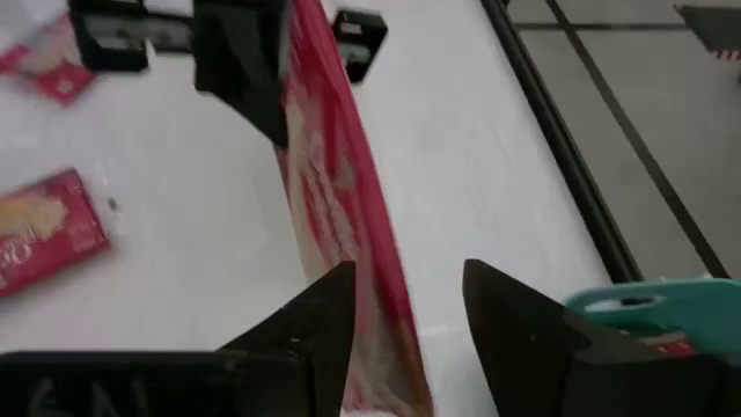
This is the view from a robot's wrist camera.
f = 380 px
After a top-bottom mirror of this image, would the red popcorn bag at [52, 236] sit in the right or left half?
Left.
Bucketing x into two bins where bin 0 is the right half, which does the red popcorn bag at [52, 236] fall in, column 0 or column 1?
Column 1.
